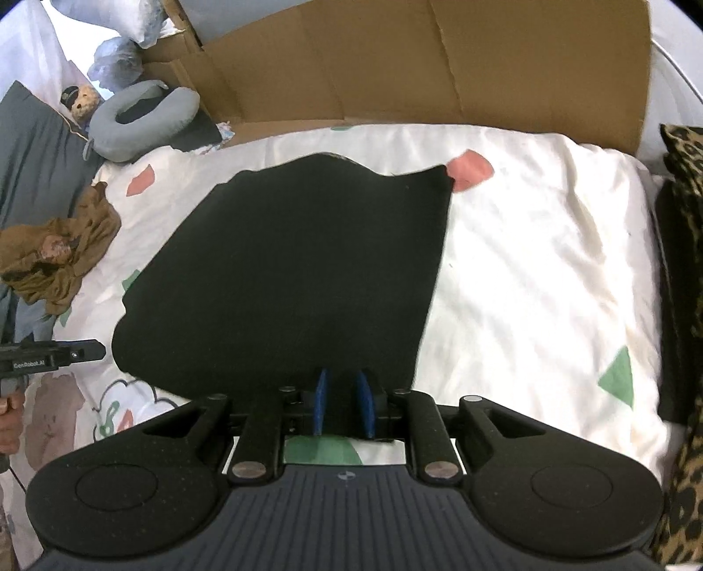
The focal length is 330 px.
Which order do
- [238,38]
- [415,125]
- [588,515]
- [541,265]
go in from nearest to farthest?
[588,515] → [541,265] → [415,125] → [238,38]

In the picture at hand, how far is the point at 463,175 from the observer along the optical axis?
301 millimetres

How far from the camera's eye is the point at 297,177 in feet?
1.092

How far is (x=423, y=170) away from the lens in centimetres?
30.5

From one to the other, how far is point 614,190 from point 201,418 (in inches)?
13.49

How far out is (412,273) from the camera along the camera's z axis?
249mm

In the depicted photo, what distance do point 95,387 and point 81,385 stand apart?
0.150ft

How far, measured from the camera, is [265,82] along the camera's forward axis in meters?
0.514

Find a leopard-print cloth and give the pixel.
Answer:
(686, 176)

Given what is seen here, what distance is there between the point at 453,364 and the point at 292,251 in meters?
0.147

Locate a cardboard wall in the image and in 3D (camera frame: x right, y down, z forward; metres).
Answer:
[440,66], at (0.113, -0.286, 0.318)

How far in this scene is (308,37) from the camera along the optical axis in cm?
37.7

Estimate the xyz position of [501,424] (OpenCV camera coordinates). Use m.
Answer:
(0.040, 0.033, 0.075)

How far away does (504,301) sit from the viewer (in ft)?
0.712

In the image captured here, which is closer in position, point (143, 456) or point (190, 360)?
point (143, 456)

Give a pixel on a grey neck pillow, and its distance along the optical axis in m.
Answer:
[143, 122], 0.525 m

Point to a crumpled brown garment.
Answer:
[62,259]

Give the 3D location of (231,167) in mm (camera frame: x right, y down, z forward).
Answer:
(-189, -212, 474)

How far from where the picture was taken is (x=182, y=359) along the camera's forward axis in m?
0.243

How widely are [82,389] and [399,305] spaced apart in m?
0.419

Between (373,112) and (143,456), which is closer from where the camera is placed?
(143,456)
